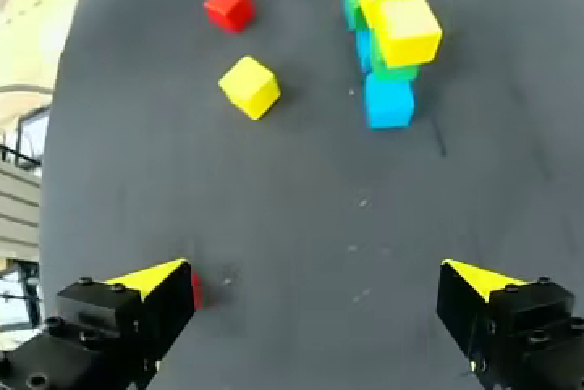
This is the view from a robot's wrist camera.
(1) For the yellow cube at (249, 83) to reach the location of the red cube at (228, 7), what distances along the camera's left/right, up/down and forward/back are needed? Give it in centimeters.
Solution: 2.9 cm to the left / 7.5 cm up / 3.0 cm forward
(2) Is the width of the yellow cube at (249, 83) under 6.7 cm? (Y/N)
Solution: Y
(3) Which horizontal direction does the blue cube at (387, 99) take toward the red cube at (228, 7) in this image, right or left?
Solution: left
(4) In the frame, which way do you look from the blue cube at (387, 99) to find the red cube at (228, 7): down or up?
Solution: up
